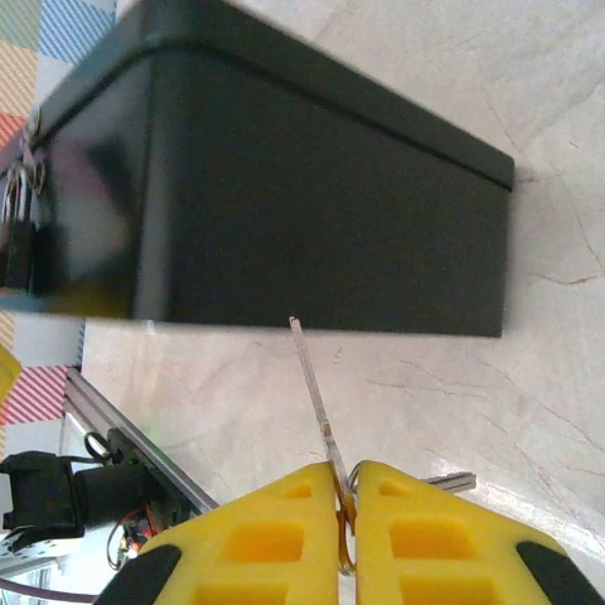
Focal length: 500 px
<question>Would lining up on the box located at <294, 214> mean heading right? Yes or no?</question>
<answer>no</answer>
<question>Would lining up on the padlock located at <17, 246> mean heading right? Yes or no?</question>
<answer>no</answer>
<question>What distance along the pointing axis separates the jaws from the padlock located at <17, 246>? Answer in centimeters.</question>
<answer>approximately 9.8 centimeters</answer>
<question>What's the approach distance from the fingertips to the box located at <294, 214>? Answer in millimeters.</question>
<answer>approximately 67 millimeters</answer>
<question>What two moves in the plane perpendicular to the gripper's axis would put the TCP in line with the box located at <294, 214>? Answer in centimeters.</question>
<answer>left: 1.4 centimeters, then up: 3.4 centimeters</answer>
